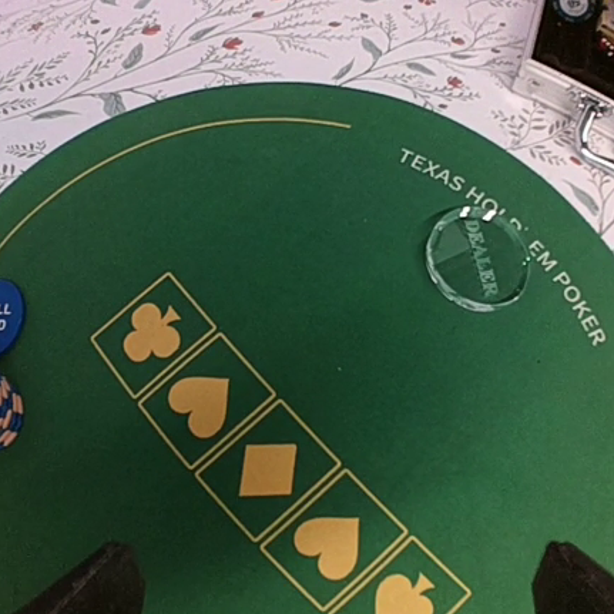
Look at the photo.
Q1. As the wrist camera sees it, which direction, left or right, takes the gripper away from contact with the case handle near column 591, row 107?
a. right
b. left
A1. b

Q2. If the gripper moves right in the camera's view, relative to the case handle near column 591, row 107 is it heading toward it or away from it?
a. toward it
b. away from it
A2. a

